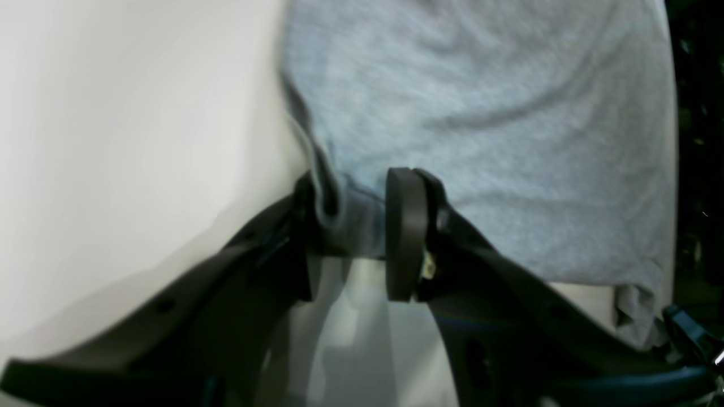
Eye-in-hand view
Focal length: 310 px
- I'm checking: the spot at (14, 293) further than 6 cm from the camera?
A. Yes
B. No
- A
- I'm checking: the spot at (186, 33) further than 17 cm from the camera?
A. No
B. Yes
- A
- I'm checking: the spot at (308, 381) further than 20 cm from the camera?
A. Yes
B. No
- B
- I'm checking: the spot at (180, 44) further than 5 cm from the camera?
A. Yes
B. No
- A
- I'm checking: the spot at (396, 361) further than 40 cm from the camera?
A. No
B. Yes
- A
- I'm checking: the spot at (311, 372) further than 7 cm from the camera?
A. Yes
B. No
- A
